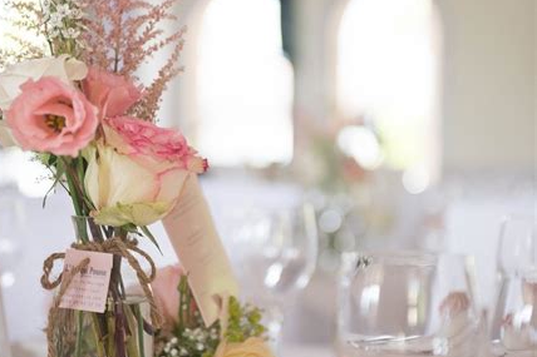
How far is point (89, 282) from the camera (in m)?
0.850
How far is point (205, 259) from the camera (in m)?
0.987
